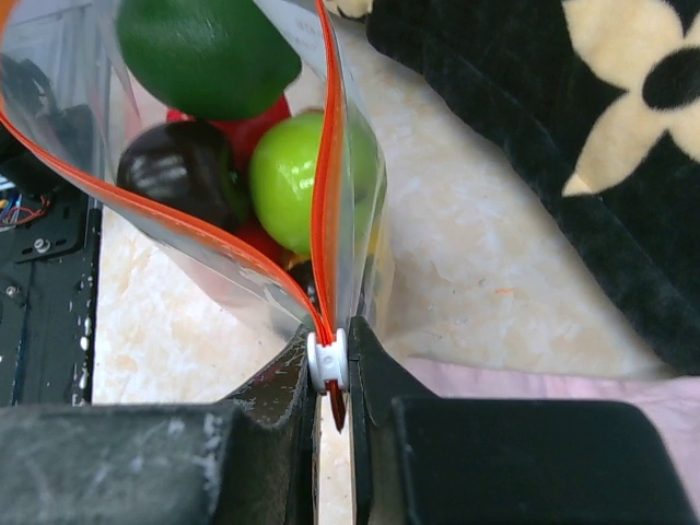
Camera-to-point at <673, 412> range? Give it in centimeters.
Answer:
Approx. 24.0 centimeters.
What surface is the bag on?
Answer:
It is on a pale, marble-patterned surface.
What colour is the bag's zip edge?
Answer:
Orange
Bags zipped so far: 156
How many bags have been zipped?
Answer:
So far, 156 bags have been zipped.
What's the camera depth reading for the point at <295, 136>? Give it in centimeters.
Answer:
Approx. 20.0 centimeters.
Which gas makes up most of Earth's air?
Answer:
Nitrogen
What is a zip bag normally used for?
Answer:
It is used to store things and keep them together.
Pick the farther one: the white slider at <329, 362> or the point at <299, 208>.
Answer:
The point at <299, 208>.
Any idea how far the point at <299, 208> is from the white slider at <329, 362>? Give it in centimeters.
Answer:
Approx. 10.4 centimeters.
